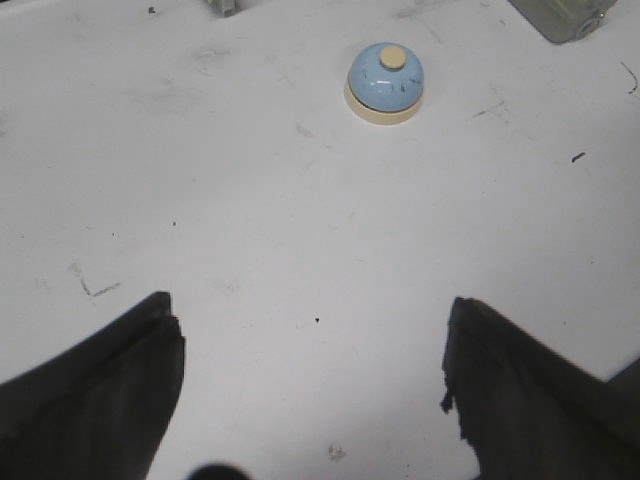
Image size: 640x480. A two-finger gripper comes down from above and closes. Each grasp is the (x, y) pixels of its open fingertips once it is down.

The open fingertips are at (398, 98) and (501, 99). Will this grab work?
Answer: No

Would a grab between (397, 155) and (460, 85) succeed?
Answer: No

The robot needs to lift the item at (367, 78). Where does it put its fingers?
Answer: [[335, 75], [433, 103]]

